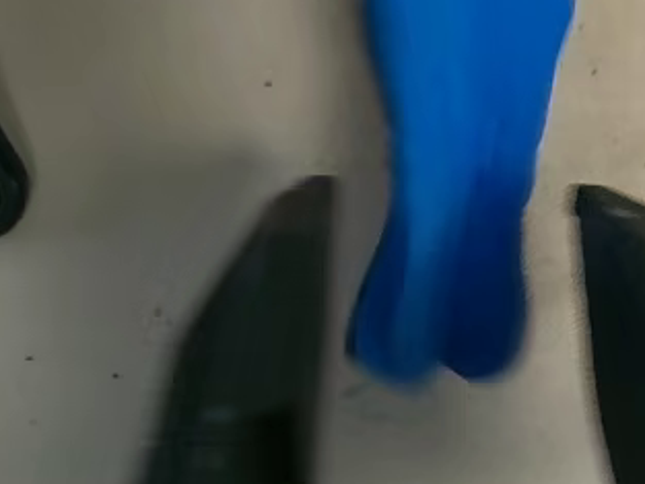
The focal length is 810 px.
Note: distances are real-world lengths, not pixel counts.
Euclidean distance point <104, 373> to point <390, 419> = 0.056 m
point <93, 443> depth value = 0.165 m
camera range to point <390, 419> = 0.156 m
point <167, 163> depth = 0.154 m
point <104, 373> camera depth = 0.163 m
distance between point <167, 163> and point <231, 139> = 0.013 m
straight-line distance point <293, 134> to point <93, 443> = 0.071 m
